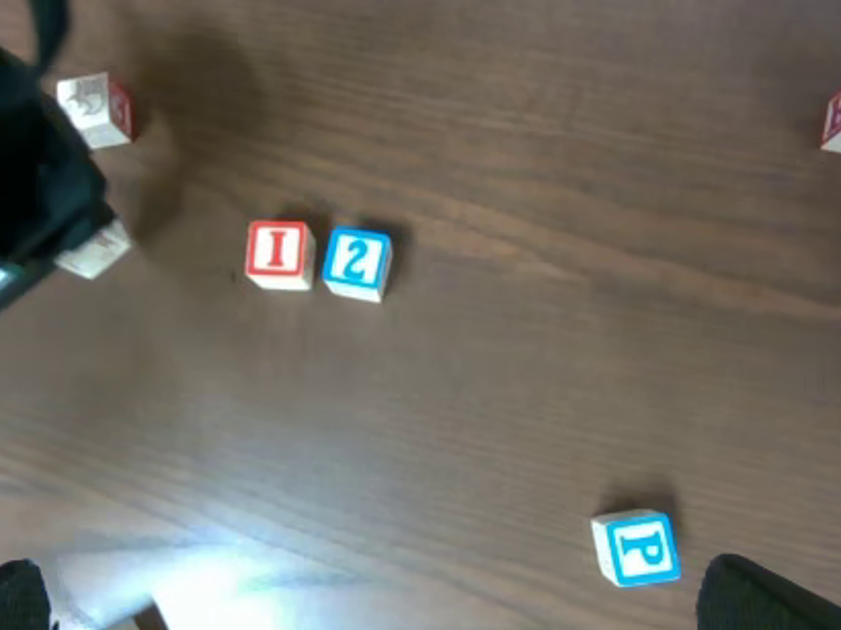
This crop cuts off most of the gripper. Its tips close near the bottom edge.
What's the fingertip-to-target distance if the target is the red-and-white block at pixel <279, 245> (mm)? My estimate: 274 mm.
